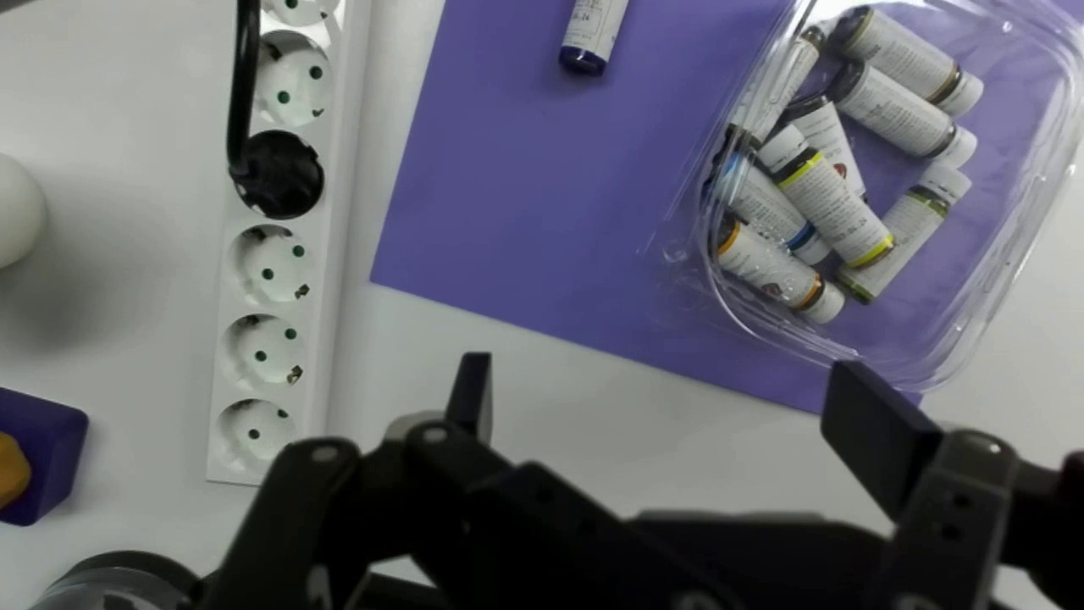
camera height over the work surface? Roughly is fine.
33 cm
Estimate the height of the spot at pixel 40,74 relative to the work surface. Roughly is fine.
0 cm
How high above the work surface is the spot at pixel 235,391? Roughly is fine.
4 cm
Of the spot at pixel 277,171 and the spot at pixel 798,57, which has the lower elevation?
the spot at pixel 798,57
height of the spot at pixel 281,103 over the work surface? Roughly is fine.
2 cm
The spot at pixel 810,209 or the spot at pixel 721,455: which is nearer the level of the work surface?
the spot at pixel 721,455
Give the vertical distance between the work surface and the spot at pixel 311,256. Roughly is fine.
3 cm
